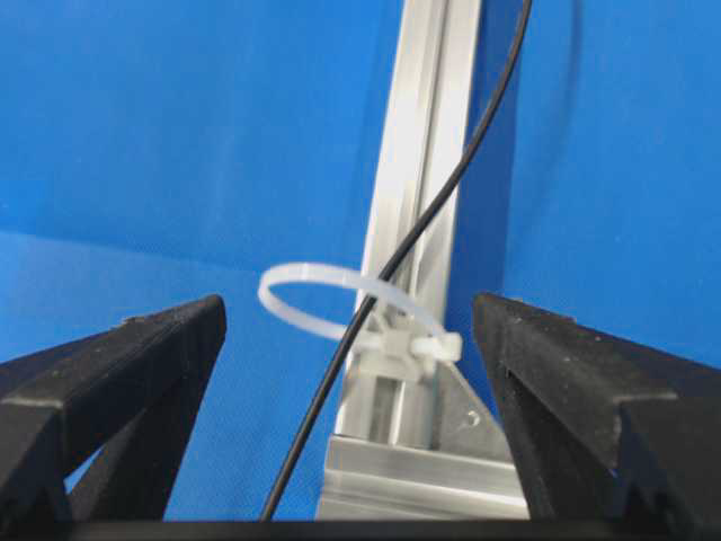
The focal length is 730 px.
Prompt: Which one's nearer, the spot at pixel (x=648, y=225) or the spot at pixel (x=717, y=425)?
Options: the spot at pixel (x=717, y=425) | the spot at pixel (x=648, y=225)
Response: the spot at pixel (x=717, y=425)

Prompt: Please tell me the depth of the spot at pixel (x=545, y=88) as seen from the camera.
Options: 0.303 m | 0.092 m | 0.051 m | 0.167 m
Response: 0.303 m

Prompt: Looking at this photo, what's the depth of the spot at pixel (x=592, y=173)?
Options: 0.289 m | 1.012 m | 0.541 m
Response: 0.289 m

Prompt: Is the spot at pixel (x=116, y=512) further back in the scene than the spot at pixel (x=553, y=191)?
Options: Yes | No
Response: No

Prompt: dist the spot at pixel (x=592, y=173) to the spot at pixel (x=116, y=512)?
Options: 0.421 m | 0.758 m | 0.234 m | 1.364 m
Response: 0.234 m

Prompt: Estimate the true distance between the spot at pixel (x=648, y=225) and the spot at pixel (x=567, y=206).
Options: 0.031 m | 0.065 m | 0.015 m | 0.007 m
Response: 0.031 m

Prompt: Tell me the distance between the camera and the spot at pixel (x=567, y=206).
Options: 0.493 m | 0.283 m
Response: 0.283 m

